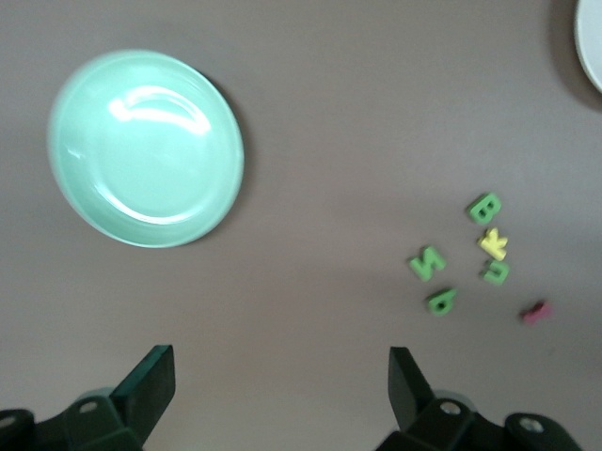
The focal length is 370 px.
Give the coordinates of the green letter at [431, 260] relative to where the fingertips meet when the gripper is closed, in inches, camera axes x right, y down, z forward.
(6.1, -1.0, 9.9)
